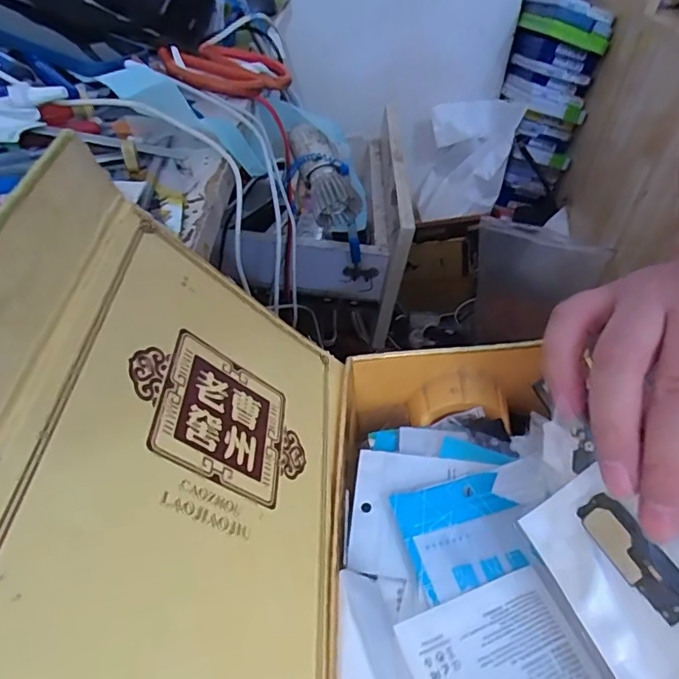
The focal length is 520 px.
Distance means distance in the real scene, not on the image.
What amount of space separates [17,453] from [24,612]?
0.148 feet

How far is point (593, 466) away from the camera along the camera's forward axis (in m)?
0.227

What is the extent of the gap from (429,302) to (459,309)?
58 millimetres

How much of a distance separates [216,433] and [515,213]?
0.846m

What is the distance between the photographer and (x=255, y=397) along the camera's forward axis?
0.258 m

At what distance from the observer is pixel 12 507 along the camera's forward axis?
15.1 centimetres

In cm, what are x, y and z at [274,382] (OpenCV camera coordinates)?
(-3.5, 2.3, 27.6)

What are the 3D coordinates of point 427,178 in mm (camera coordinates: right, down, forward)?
(188, -341, 1102)

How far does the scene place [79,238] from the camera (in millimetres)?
213

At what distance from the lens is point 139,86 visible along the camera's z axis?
1.201ft

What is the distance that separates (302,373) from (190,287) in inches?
3.21

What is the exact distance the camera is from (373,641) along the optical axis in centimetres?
23.0

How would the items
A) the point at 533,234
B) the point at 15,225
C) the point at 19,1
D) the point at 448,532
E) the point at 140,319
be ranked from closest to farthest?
the point at 15,225 → the point at 140,319 → the point at 448,532 → the point at 19,1 → the point at 533,234

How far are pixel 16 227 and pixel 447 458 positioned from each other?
24.2 centimetres

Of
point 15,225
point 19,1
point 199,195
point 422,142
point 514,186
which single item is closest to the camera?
point 15,225

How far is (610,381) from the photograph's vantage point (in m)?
0.199

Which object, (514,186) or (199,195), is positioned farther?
(514,186)

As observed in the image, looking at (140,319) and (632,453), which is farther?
(140,319)

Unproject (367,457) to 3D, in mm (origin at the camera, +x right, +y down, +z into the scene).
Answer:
(16, 70, 307)

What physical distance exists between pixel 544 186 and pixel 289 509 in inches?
34.96

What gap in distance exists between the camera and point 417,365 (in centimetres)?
33.5

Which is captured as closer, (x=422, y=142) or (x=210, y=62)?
(x=210, y=62)

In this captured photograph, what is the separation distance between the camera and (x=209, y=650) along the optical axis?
7.06 inches
